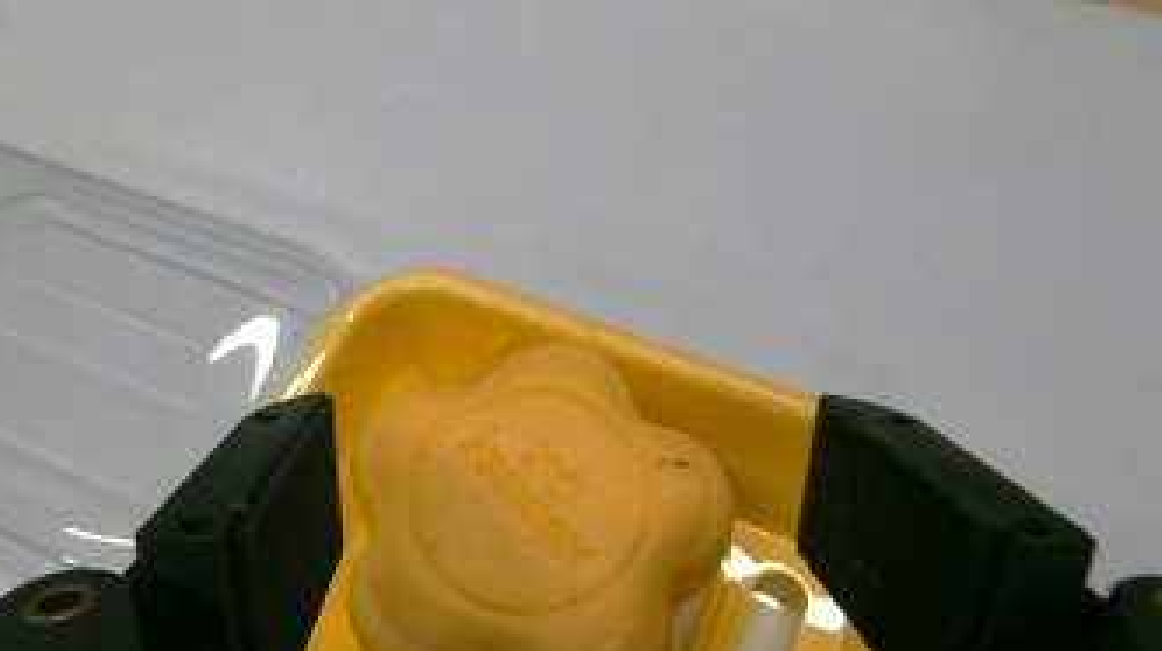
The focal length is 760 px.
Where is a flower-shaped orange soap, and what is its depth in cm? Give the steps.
Position in the image: (537, 526)
Edge pixels: (358, 482), (716, 563)
Apparent span = sqrt((716 - 358)**2 + (563 - 482)**2) = 367 px
Real span ~ 5.9 cm
Depth = focal length * real span / apparent span = 760 * 5.9 / 367 = 12.2 cm
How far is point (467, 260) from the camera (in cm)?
20.0
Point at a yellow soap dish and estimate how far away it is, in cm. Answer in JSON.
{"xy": [467, 323], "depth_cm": 15.3}
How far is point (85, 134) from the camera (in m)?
0.23
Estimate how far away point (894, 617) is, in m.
0.08
